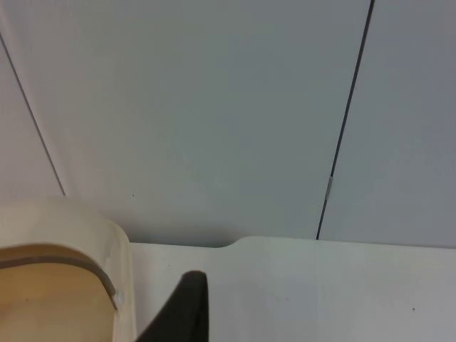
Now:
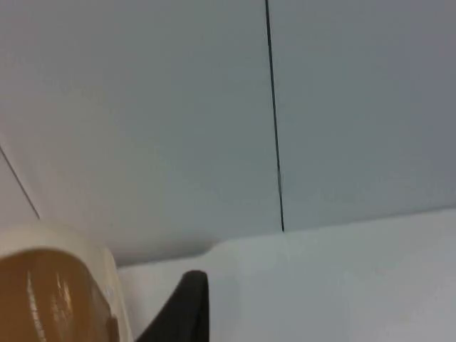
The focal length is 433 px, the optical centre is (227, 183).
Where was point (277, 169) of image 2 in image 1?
[329, 175]
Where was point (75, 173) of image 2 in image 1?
[101, 138]
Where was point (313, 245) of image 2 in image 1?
[349, 261]
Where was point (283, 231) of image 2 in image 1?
[318, 239]
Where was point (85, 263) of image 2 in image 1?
[98, 264]
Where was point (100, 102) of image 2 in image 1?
[144, 66]
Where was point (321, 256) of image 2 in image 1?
[356, 277]
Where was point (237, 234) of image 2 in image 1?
[266, 231]
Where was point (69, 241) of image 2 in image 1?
[84, 235]
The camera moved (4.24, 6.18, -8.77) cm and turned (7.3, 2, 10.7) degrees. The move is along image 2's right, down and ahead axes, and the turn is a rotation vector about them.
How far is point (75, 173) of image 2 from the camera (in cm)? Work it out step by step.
In image 1: (101, 138)
Lens distortion: small
Corrected for the turn = (101, 138) rotated by (-7.3, -2, -10.7) degrees = (84, 219)
Parallax in y = 219 − 173 = 46 px
Pixels from centre = 219 − 183 = 36 px
Depth = (focal length × move down − pixels from centre × move ahead) / parallax = (433 × 6.18 − 36 × (-8.77)) / 46 = (2675.94 − (-315.72)) / 46 = 2991.66 / 46 = 65.0 cm
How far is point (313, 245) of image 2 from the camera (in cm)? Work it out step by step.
In image 1: (349, 261)
Lens distortion: small
Corrected for the turn = (349, 261) rotated by (-7.3, -2, -10.7) degrees = (354, 295)
Parallax in y = 295 − 245 = 50 px
Pixels from centre = 295 − 183 = 112 px
Depth = (focal length × move down − pixels from centre × move ahead) / parallax = (433 × 6.18 − 112 × (-8.77)) / 50 = (2675.94 − (-982.24)) / 50 = 3658.18 / 50 = 73.2 cm
